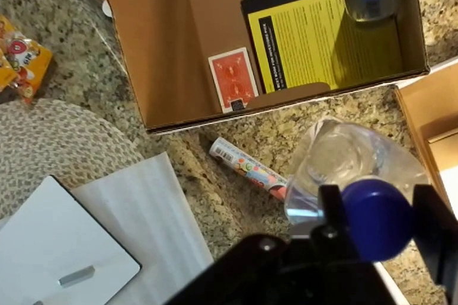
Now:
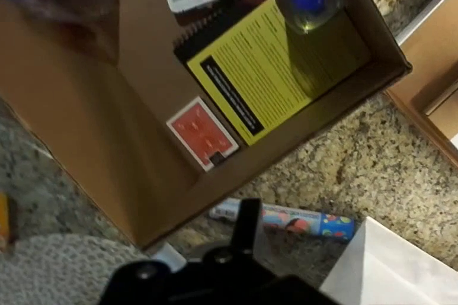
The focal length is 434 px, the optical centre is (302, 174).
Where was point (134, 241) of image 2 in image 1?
[144, 125]
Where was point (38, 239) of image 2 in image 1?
[59, 103]
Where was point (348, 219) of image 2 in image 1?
hidden
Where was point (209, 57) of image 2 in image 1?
[268, 17]
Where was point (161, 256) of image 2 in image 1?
[154, 159]
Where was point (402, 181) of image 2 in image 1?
hidden
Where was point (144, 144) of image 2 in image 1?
[183, 62]
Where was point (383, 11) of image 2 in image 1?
[427, 41]
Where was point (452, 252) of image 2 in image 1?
[402, 276]
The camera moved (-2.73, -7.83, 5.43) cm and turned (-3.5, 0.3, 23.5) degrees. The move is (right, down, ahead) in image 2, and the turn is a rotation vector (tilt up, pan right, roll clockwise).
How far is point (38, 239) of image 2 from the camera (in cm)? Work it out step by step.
Same point in image 1: (59, 103)
Lens distortion: small
Without the rotation = (59, 103) rotated by (3.5, -0.3, -23.5) degrees = (41, 181)
Parallax in y = 181 − 239 = -58 px
Pixels from centre = 181 − 174 = 7 px
Depth = (focal length × move down − pixels from centre × move ahead) ÷ parallax = (434 × (-7.83) − 7 × 5.43) ÷ (-58) = (-3398.22 − 38.01) ÷ (-58) = -3436.23 ÷ (-58) = 59.2 cm
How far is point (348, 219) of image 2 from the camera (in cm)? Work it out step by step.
Same point in image 1: hidden, so can't triangulate
Depth by eye ≈ 67.5 cm
